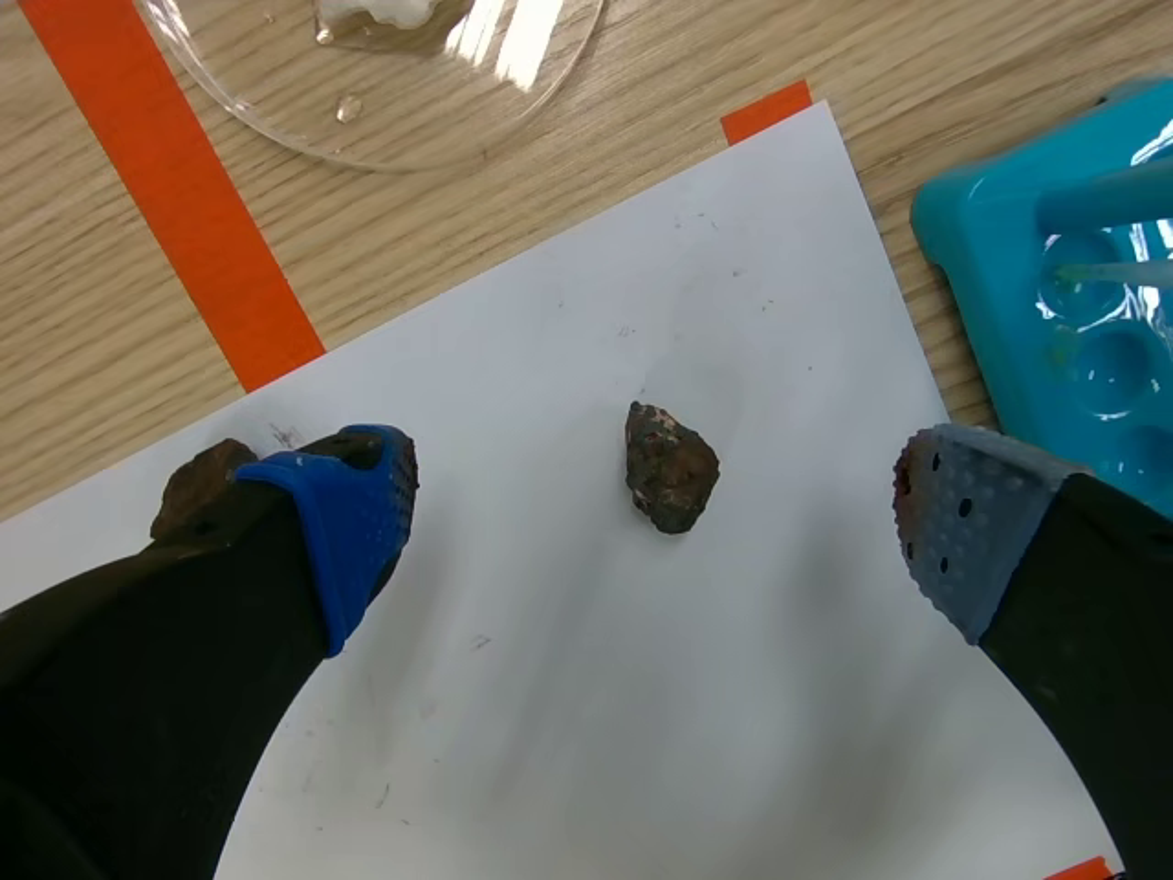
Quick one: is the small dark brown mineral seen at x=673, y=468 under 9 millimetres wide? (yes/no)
No.

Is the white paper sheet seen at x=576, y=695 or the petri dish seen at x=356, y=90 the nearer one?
The petri dish is in front.

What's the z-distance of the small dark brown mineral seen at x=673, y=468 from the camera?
Close to 144 millimetres.

